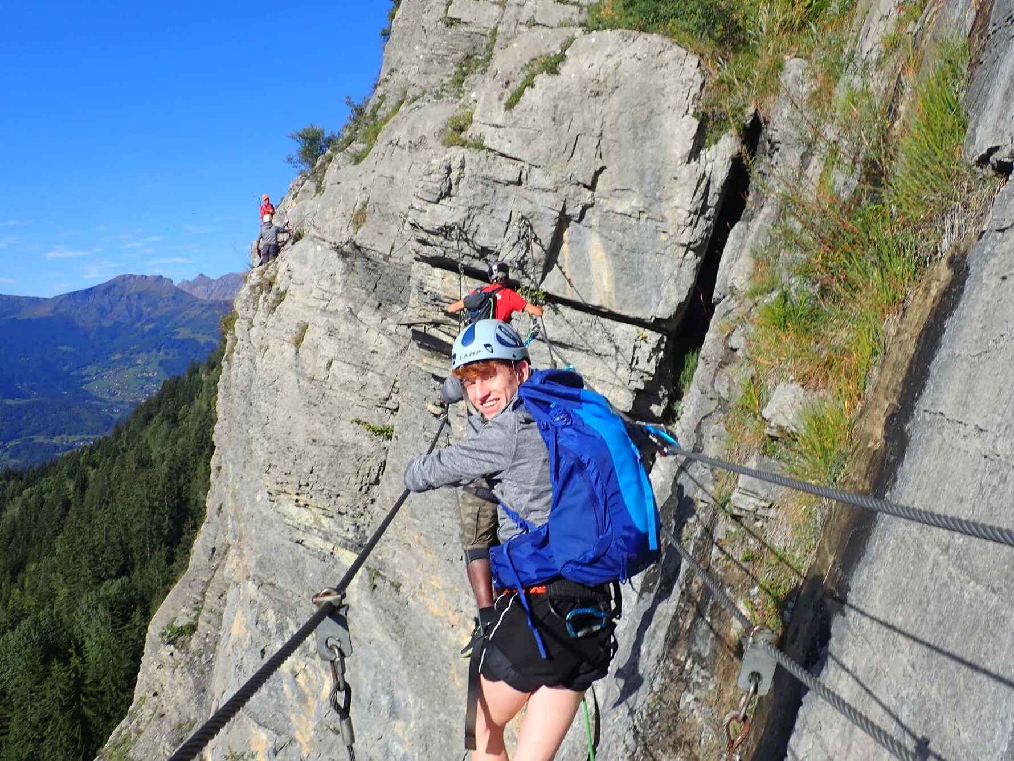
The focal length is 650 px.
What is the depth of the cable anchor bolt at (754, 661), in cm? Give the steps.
Edge pixels: (759, 626), (746, 691)
True size ≈ 29.1 cm
Size in pixels = √((759 - 746)² + (691 - 626)²) = 66 px
Depth = focal length · true size / size in pixels = 650 · 29.1 / 66 = 286.6 cm
